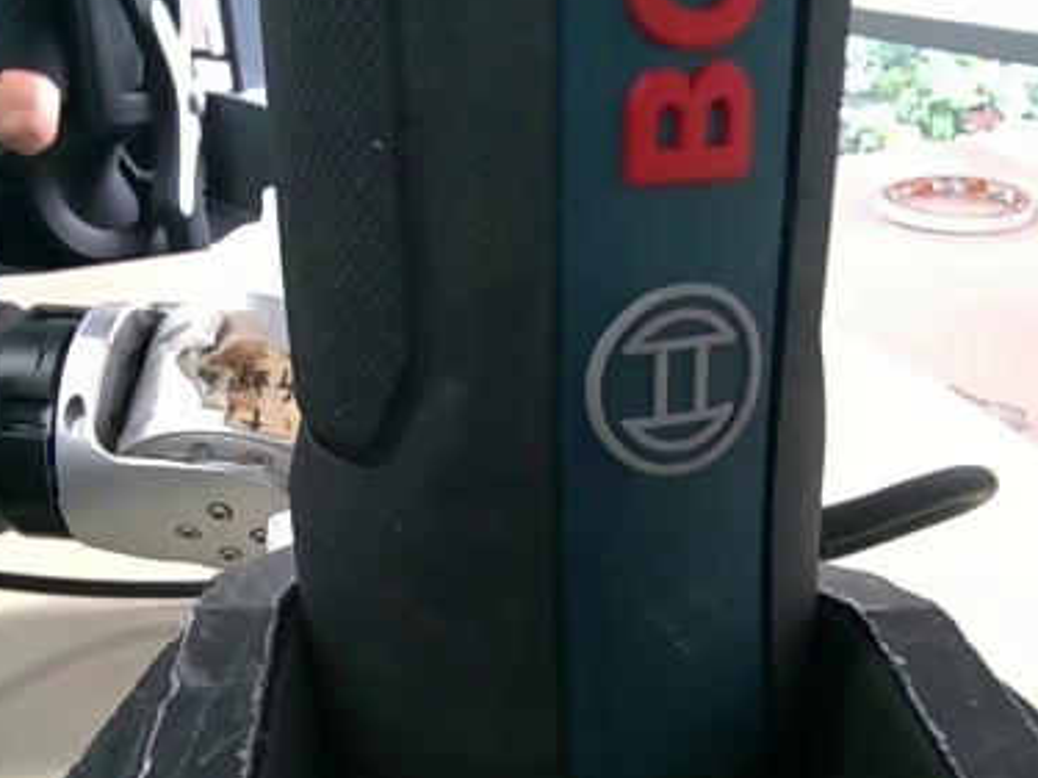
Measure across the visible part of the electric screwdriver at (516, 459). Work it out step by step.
Actual size ≈ 3.4 cm
Opposite edges: (294, 459), (820, 459)
Apparent size = 820 − 294 = 526 px
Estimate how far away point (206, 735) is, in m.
0.07
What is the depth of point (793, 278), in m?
0.06
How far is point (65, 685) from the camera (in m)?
0.30
